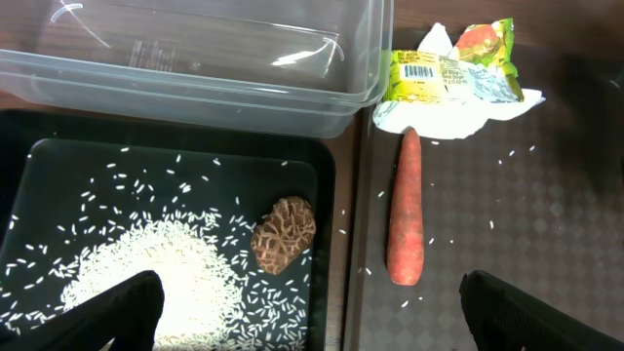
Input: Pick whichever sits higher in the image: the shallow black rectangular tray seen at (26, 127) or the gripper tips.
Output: the shallow black rectangular tray seen at (26, 127)
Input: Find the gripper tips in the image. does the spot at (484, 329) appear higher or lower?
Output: lower
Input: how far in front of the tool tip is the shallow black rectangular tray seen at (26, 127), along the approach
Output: roughly 17.3 cm
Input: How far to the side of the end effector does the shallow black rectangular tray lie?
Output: left: 23.2 cm
